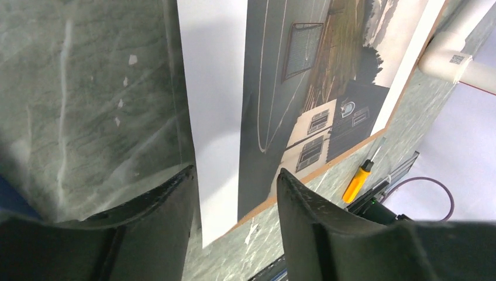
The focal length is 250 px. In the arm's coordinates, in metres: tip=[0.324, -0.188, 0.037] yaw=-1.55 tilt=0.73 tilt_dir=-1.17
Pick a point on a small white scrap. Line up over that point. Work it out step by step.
Small white scrap: pixel (133, 58)
Where the gripper would land: (214, 151)
Error right in the image: about -0.036 m
Error up in the image: about 0.068 m
Image right, in the arm's axes = (cos(yaw), sin(yaw)) = (cos(-1.55), sin(-1.55)) = (0.021, -1.000)
Image up, in the arm's axes = (-sin(yaw), cos(yaw)) = (1.000, 0.021)
Move = error right * image right + error up * image up = -0.036 * (0.021, -1.000) + 0.068 * (1.000, 0.021) = (0.067, 0.037) m
Target = tip + move = (0.324, -0.188) + (0.067, 0.037) = (0.391, -0.151) m
Distance to move = sqrt(0.067^2 + 0.037^2) = 0.077 m
Lined up before the move (within 0.02 m)? 0.077 >= 0.02, so no
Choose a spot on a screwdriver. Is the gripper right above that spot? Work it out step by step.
Screwdriver: pixel (362, 174)
Where the gripper would land: (214, 151)
Error right in the image: about 0.261 m
Error up in the image: about -0.174 m
Image right, in the arm's axes = (cos(yaw), sin(yaw)) = (cos(-1.55), sin(-1.55)) = (0.021, -1.000)
Image up, in the arm's axes = (-sin(yaw), cos(yaw)) = (1.000, 0.021)
Move = error right * image right + error up * image up = 0.261 * (0.021, -1.000) + (-0.174) * (1.000, 0.021) = (-0.169, -0.265) m
Target = tip + move = (0.324, -0.188) + (-0.169, -0.265) = (0.155, -0.453) m
Distance to move = sqrt((-0.169)^2 + (-0.265)^2) = 0.314 m
Lined up (within 0.02 m)? 0.314 >= 0.02, so no
